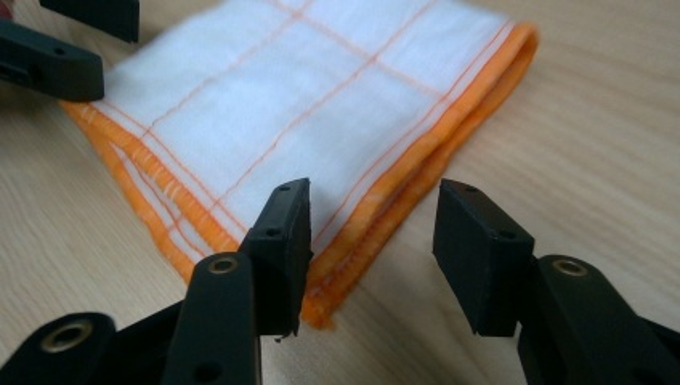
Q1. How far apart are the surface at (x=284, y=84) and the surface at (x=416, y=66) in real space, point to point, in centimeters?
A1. 5.3 centimeters.

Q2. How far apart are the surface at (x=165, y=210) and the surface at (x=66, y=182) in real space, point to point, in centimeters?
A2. 6.5 centimeters.

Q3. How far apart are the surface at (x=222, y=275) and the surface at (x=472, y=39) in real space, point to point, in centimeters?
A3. 12.5 centimeters.

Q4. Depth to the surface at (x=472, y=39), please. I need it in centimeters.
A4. 13.4 centimeters.

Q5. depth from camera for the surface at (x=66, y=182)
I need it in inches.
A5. 6.2 inches.

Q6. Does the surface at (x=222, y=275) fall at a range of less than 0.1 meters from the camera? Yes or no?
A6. Yes.

